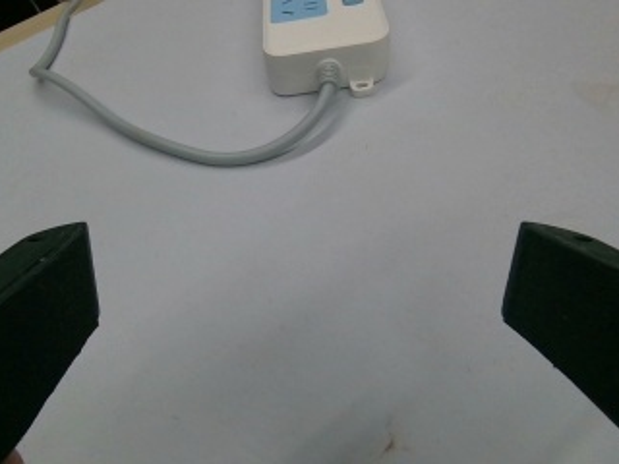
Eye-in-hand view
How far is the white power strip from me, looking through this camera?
roughly 9.3 in
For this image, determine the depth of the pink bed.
not visible
